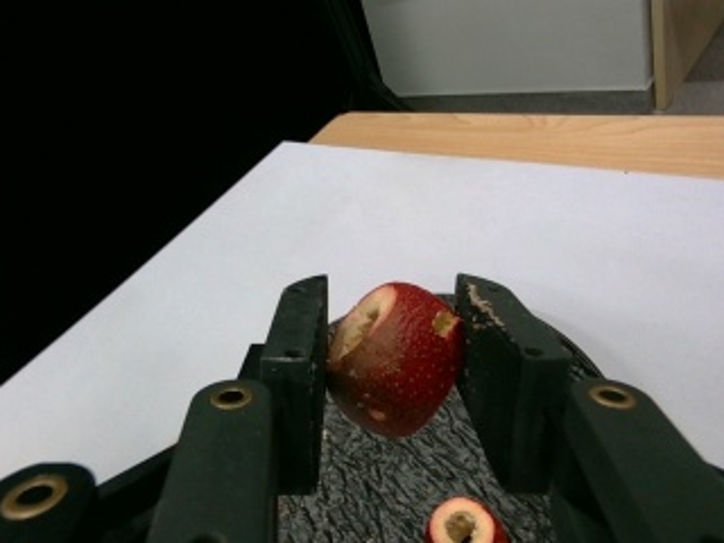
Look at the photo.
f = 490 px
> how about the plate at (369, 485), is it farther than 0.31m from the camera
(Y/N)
N
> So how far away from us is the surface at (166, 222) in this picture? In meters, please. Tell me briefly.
Measured from the camera, the surface at (166, 222) is 0.83m away.
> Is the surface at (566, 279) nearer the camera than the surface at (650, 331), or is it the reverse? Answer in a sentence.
In the depth comparison of the surface at (566, 279) and the surface at (650, 331), the closer one is the surface at (650, 331).
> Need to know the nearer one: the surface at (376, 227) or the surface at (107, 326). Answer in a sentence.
Between the surface at (376, 227) and the surface at (107, 326), the lens is nearest to the surface at (376, 227).
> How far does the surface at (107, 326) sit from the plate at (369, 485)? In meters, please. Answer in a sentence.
Taking depth into account, the plate at (369, 485) and the surface at (107, 326) are 0.34m apart.
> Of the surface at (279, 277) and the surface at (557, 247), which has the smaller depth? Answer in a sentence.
Between the surface at (279, 277) and the surface at (557, 247), the one closer to the camera is the surface at (557, 247).
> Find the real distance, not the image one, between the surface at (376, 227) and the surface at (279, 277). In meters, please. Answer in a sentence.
A straight line from the surface at (376, 227) to the surface at (279, 277) would be 0.09m long.
